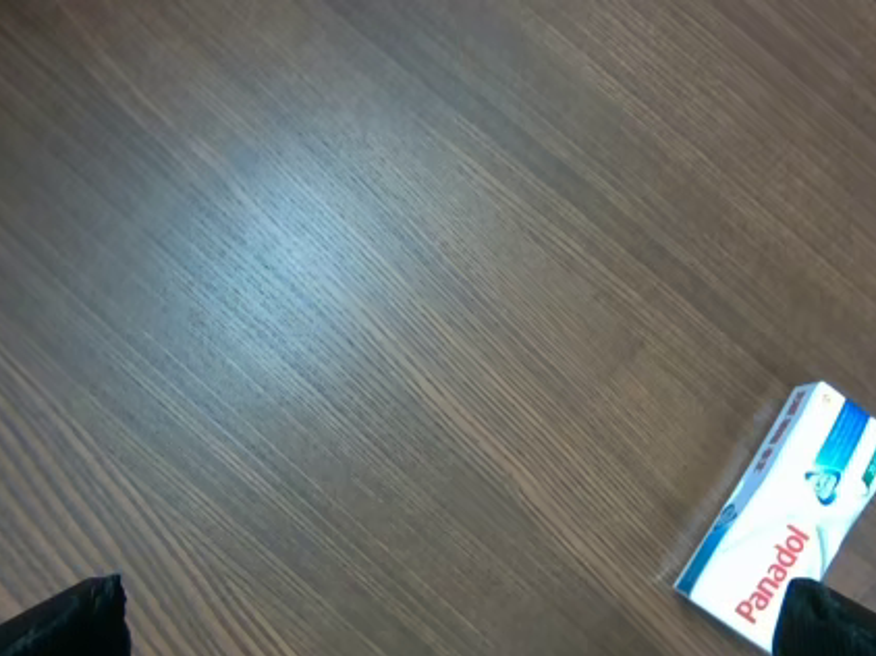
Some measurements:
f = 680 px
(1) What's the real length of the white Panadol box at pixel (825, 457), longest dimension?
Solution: Approximately 11.8 cm.
